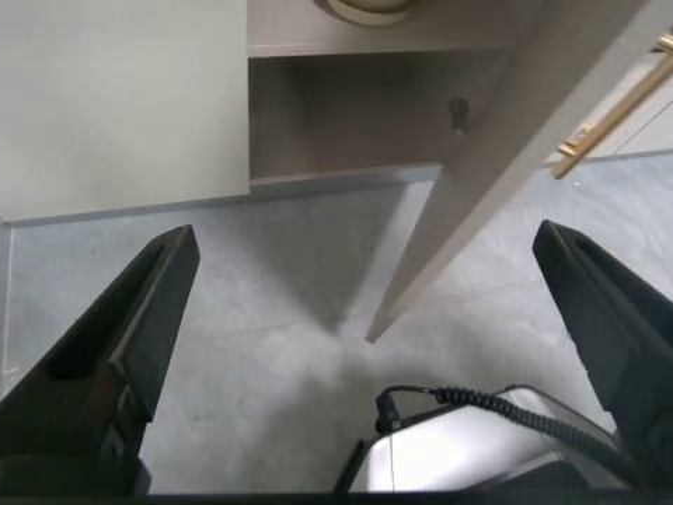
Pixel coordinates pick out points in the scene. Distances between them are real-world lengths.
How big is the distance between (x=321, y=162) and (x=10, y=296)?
1.914 feet

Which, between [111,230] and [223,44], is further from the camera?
[111,230]

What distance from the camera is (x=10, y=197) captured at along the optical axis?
659mm

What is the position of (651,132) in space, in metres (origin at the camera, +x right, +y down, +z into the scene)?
(0.694, -0.265, 1.002)

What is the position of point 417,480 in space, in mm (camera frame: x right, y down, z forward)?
(97, 274, 544)

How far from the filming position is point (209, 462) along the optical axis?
0.727 meters

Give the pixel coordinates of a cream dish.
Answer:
[372, 7]

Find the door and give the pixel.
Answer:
(519,155)

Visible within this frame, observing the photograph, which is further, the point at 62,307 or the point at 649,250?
the point at 649,250

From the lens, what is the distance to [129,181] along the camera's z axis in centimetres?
70.2

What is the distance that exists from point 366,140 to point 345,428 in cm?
53.5

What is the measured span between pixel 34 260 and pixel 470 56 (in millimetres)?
824

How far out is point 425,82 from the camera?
0.915m

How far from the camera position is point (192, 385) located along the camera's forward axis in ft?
2.522

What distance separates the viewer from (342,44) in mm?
574

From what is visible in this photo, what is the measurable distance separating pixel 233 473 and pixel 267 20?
66.7cm

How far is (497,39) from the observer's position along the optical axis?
641 millimetres

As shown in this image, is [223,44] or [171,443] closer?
[223,44]

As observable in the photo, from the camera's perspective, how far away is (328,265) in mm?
903
